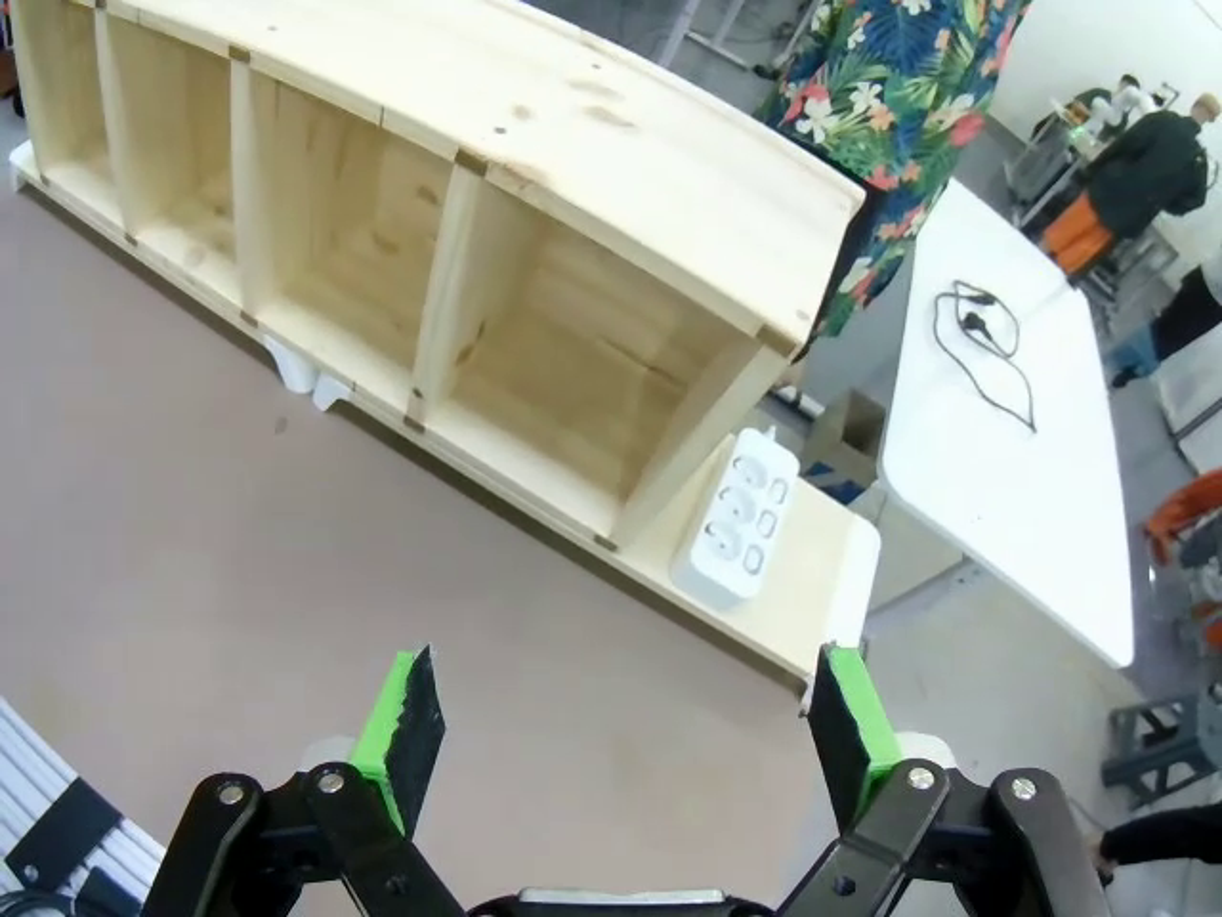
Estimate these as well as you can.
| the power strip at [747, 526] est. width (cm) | 7.2 |
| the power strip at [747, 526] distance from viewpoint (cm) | 60.0 |
